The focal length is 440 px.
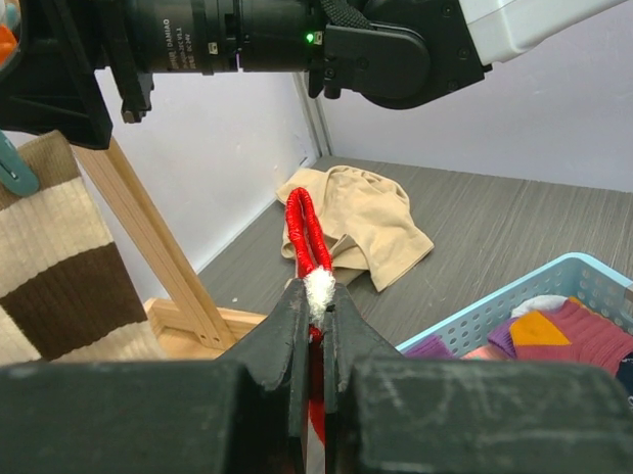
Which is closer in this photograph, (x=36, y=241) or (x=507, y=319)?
(x=36, y=241)

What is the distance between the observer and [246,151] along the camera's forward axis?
2.612 ft

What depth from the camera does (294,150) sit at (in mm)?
895

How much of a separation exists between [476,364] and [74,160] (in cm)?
26.3

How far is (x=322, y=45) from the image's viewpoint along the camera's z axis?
24.2cm

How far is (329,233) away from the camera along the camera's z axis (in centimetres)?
64.9

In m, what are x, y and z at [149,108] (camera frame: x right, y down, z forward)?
(-0.099, -0.077, 0.264)

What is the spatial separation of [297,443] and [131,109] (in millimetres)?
245

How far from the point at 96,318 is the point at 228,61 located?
178 mm

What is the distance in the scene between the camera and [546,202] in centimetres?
64.7

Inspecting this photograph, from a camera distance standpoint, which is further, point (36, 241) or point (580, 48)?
point (580, 48)

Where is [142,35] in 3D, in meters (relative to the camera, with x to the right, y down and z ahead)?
(-0.091, -0.105, 0.230)

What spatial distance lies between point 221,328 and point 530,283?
361mm

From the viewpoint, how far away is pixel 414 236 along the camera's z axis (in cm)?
62.2

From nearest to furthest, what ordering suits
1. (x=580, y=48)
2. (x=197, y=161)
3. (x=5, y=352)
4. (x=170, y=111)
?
(x=5, y=352), (x=580, y=48), (x=170, y=111), (x=197, y=161)

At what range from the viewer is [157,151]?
2.163 ft

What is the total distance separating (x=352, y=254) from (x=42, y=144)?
40.5 centimetres

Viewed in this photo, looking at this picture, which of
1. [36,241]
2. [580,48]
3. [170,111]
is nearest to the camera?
[36,241]

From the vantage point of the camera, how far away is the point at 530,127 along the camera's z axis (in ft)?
2.205

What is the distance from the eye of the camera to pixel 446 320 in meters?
0.426

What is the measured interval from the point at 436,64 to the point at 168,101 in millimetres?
527

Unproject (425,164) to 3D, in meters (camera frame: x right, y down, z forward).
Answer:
(0.206, -0.136, 0.829)

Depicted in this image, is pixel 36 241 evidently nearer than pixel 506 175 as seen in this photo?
Yes
